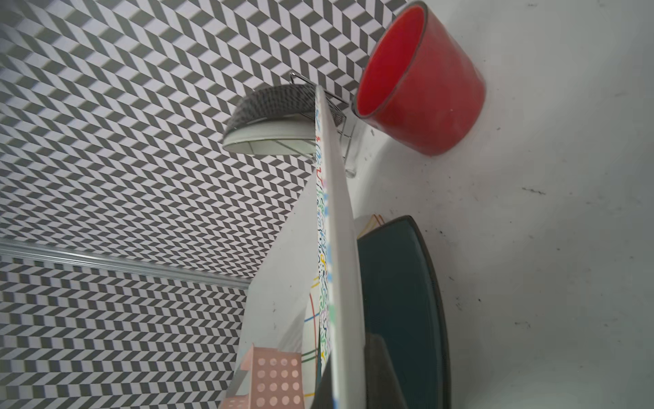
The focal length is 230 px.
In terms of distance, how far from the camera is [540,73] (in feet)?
0.55

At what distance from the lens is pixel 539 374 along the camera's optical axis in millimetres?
125

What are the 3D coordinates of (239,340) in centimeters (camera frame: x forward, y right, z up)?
(74.2, -32.4, -39.2)

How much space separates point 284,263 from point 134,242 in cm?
52.4

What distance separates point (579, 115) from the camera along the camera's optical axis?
141 mm

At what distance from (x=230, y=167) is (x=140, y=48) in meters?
0.25

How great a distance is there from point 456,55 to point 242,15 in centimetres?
36.5

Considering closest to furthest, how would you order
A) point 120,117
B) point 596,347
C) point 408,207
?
point 596,347
point 408,207
point 120,117

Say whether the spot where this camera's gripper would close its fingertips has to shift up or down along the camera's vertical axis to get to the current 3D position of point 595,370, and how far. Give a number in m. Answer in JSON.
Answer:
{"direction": "down", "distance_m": 0.020}

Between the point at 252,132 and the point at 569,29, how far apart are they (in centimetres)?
29.7

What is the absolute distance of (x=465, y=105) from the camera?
7.12 inches

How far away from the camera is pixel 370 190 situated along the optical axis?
30.8 centimetres

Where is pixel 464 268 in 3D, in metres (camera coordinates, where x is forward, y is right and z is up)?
(0.175, 0.096, -0.040)

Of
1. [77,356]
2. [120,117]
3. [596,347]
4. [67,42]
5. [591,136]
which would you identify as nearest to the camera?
[596,347]

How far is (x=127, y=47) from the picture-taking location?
37.6cm

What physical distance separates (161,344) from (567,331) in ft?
3.02

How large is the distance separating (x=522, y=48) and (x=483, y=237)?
0.480 ft

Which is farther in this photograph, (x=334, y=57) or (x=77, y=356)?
(x=77, y=356)

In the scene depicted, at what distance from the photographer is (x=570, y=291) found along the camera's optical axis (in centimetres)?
12.3

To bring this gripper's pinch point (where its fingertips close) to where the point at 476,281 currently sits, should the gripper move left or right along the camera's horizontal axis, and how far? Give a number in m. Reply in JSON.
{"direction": "right", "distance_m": 0.098}

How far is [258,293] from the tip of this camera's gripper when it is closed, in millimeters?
695

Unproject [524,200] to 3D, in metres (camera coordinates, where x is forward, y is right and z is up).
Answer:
(0.153, 0.124, 0.007)

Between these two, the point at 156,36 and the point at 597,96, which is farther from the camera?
the point at 156,36

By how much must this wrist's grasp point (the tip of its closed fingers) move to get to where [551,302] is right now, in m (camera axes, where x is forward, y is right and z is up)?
(0.033, 0.119, 0.003)

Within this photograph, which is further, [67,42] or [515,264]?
[67,42]

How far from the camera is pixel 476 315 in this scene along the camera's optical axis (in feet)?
0.53

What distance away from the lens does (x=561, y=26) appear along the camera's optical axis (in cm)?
16.4
